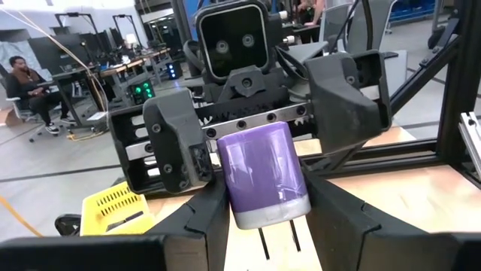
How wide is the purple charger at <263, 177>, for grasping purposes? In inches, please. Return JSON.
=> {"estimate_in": 1.1}
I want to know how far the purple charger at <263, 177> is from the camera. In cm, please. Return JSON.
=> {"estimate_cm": 8.8}
